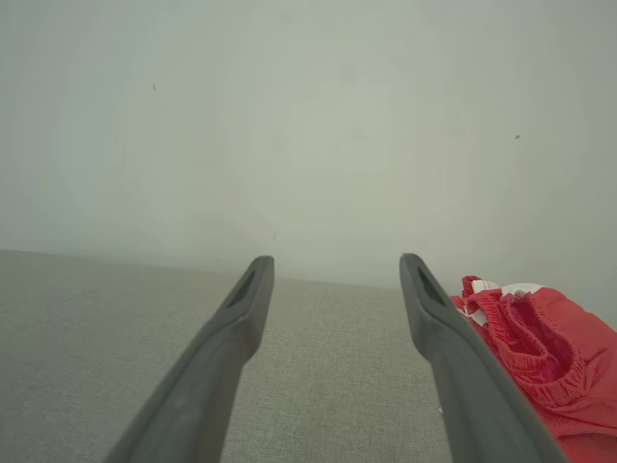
What depth would a depth sensor at the camera report for the surface at (438,58)?
=> 451 mm.
Depth estimate for the surface at (139,177), please.
=> 621 mm.
whether the surface at (316,328) is farther from the viewer than the surface at (250,301)
(Y/N)
=> Y.
Compared with the surface at (541,328), is the surface at (429,90) closer to the camera? (Y/N)
=> N.
How far is the surface at (3,341) from where the picture was taken?
=> 333 mm.
I'd like to know the distance between the surface at (429,90) and the surface at (139,177).
=> 523 mm.
Measure the surface at (438,58) to the surface at (541,328), straight line.
=> 393 mm.
